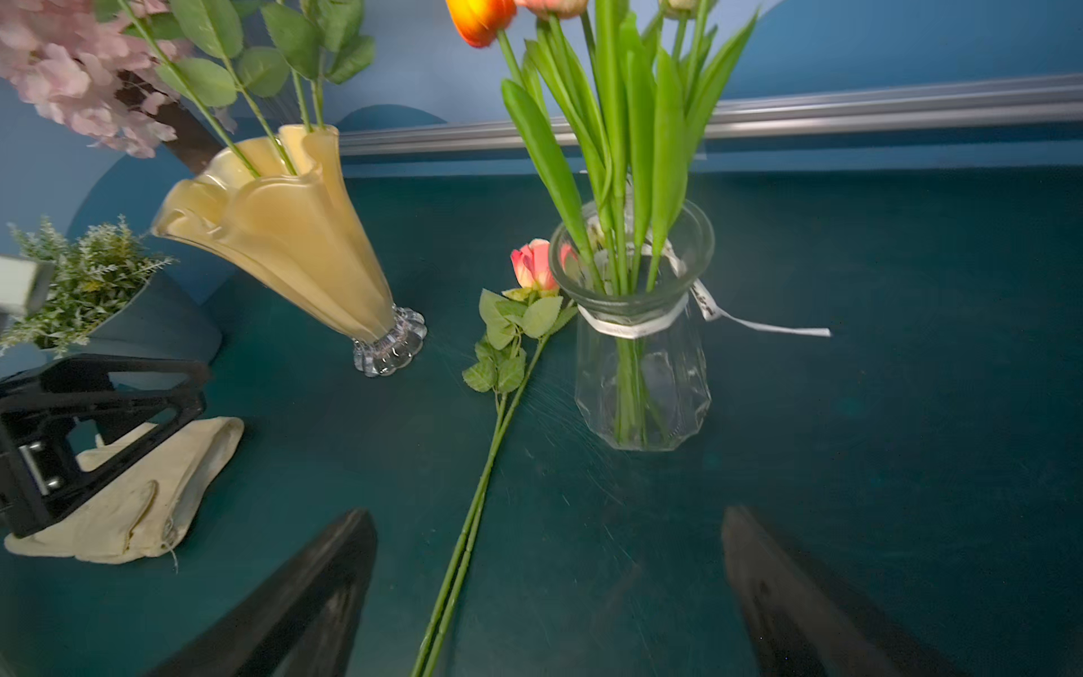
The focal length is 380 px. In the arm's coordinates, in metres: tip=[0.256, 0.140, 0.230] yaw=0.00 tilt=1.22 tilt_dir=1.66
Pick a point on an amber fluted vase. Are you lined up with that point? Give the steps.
Amber fluted vase: pixel (293, 234)
Spot straight below the gripper: (622, 638)
Error right in the picture ≈ -0.215 m
Error up in the picture ≈ 0.226 m
Picture right, in the arm's axes = (cos(yaw), sin(yaw)) = (cos(0.00), sin(0.00)) = (1.000, 0.000)
Picture up, in the arm's axes = (-sin(yaw), cos(yaw)) = (0.000, 1.000)
Move = error right · picture right + error up · picture up = -0.215 · (1.000, 0.000) + 0.226 · (0.000, 1.000) = (-0.215, 0.226) m
Target = tip + move = (0.256, 0.140) + (-0.215, 0.226) = (0.041, 0.366) m
Length of the move = √((-0.215)² + 0.226²) = 0.312 m
Lined up (within 0.02 m)? 0.312 ≥ 0.02, so no
